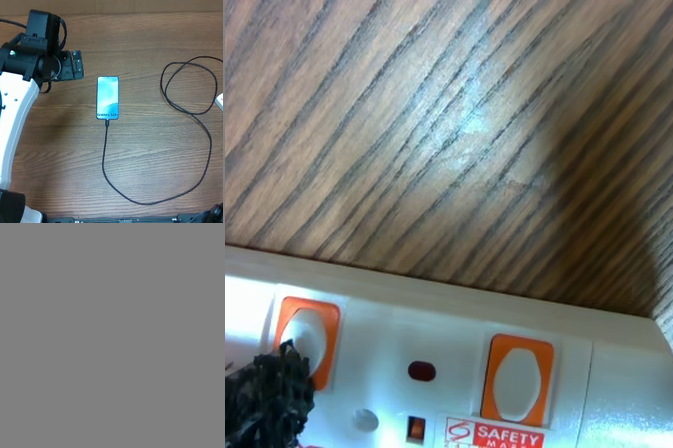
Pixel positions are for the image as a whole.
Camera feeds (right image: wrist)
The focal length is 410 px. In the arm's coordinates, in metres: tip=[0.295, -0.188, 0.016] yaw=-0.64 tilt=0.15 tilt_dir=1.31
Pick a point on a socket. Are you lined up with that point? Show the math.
Socket: pixel (612, 362)
Spot straight below the gripper: (508, 364)
Error right in the image ≈ 0.026 m
Error up in the image ≈ -0.001 m
Image right, in the arm's axes = (cos(yaw), sin(yaw)) = (cos(-0.64), sin(-0.64)) = (0.802, -0.597)
Image up, in the arm's axes = (-sin(yaw), cos(yaw)) = (0.597, 0.802)
Move = error right × image right + error up × image up = 0.026 × (0.802, -0.597) + (-0.001) × (0.597, 0.802) = (0.020, -0.016) m
Goal = tip + move = (0.295, -0.188) + (0.020, -0.016) = (0.315, -0.204) m
Distance to move = √(0.020² + (-0.016)²) = 0.026 m
Lined up (within 0.02 m)? 0.026 ≥ 0.02, so no
